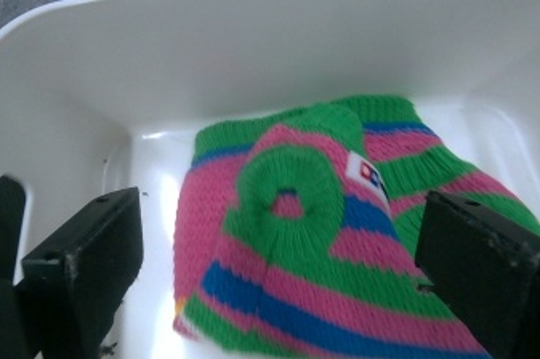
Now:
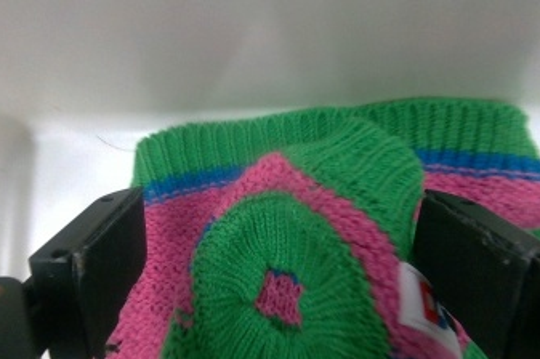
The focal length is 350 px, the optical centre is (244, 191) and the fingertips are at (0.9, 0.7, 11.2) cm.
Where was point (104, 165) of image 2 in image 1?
[174, 152]
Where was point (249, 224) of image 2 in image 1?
[265, 161]
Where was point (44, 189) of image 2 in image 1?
[137, 169]
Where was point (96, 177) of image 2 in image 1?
[169, 158]
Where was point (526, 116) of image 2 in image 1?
[410, 102]
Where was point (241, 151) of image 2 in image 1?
[256, 135]
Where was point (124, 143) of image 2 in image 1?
[185, 138]
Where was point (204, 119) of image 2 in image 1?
[233, 118]
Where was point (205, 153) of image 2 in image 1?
[236, 136]
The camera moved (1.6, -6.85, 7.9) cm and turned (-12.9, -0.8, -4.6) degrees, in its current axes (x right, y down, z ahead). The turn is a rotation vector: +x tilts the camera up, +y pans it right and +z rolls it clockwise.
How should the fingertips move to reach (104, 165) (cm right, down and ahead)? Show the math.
Match in image 1: (174, 152)
Lens distortion: small
Corrected for the turn = (174, 152) rotated by (12.9, 0.8, 4.6) degrees = (182, 63)
Shift in y = 63 - 165 = -102 px
Pixels from centre = 63 - 191 = -128 px
Depth = (focal length · move down - pixels from centre · move ahead) / shift = (350 · (-6.85) - (-128) · 7.9) / (-102) = (-2397.5 - (-1011.2)) / (-102) = -1386.3 / (-102) = 13.6 cm
Right of the camera = (x - centre x) · depth / focal length = (104 - 244) · 13.6 / 350 = -5.4 cm
Down from the camera = (y - centre y) · depth / focal length = (165 - 191) · 13.6 / 350 = -1.0 cm
From the fingertips = (right, down, depth) - fingertips = (-5.4, -1.0, 13.6) - (0.9, 0.7, 11.2) = (-6.3, -1.7, 2.4) cm
Between the fingers? no
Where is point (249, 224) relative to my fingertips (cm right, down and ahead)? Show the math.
Match in image 1: (265, 161)
Lens distortion: small
Corrected for the turn = (265, 161) rotated by (12.9, 0.8, 4.6) degrees = (277, 81)
Shift in y = 81 - 224 = -143 px
Pixels from centre = 81 - 191 = -110 px
Depth = (focal length · move down - pixels from centre · move ahead) / shift = (350 · (-6.85) - (-110) · 7.9) / (-143) = (-2397.5 - (-869)) / (-143) = -1528.5 / (-143) = 10.7 cm
Right of the camera = (x - centre x) · depth / focal length = (249 - 244) · 10.7 / 350 = 0.2 cm
Down from the camera = (y - centre y) · depth / focal length = (224 - 191) · 10.7 / 350 = 1.0 cm
From the fingertips = (right, down, depth) - fingertips = (0.2, 1.0, 10.7) - (0.9, 0.7, 11.2) = (-0.7, 0.3, -0.5) cm
Between the fingers? yes
